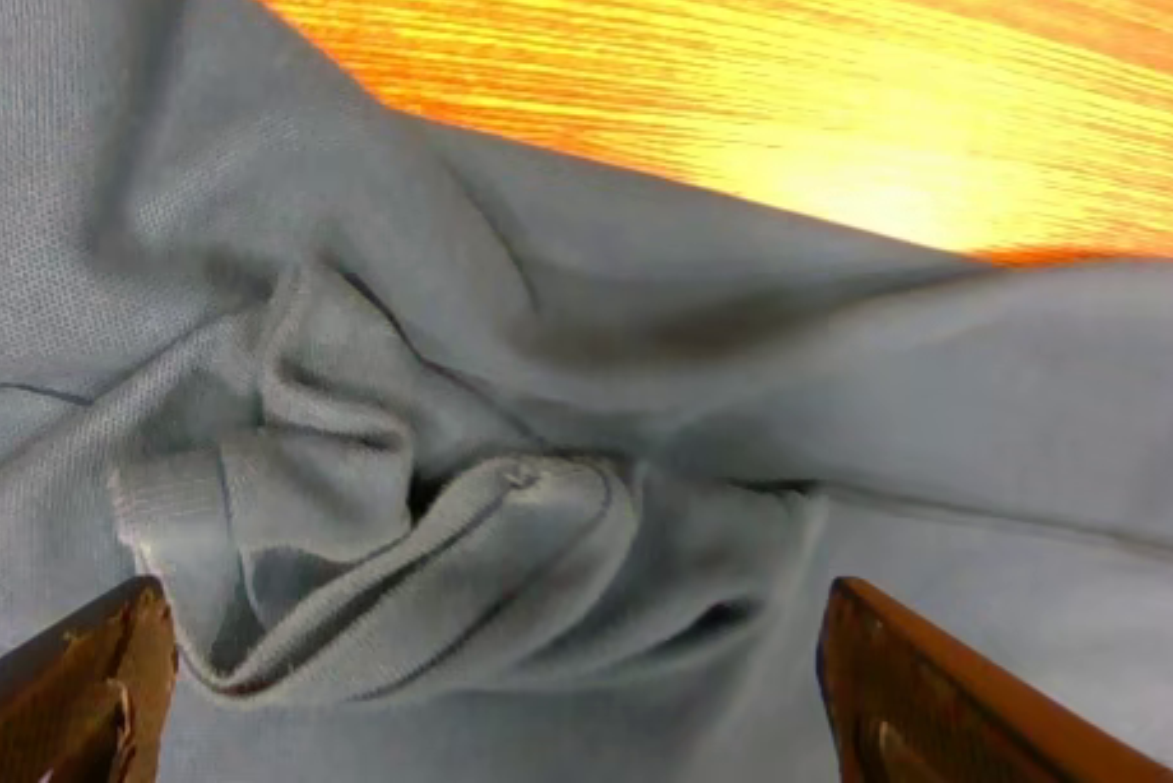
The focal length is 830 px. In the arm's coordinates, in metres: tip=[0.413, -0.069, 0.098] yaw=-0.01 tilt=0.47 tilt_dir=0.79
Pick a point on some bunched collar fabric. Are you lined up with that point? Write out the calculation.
Bunched collar fabric: at (378, 531)
Spot straight below the gripper: (346, 412)
Error right in the picture ≈ 0.006 m
Error up in the picture ≈ -0.030 m
Picture right, in the arm's axes = (cos(yaw), sin(yaw)) = (cos(-0.01), sin(-0.01)) = (1.000, -0.010)
Picture up, in the arm's axes = (-sin(yaw), cos(yaw)) = (0.010, 1.000)
Move = error right × picture right + error up × picture up = 0.006 × (1.000, -0.010) + (-0.030) × (0.010, 1.000) = (0.006, -0.030) m
Target = tip + move = (0.413, -0.069) + (0.006, -0.030) = (0.419, -0.099) m
Distance to move = √(0.006² + (-0.030)²) = 0.031 m
Lined up (within 0.02 m)? 0.031 ≥ 0.02, so no
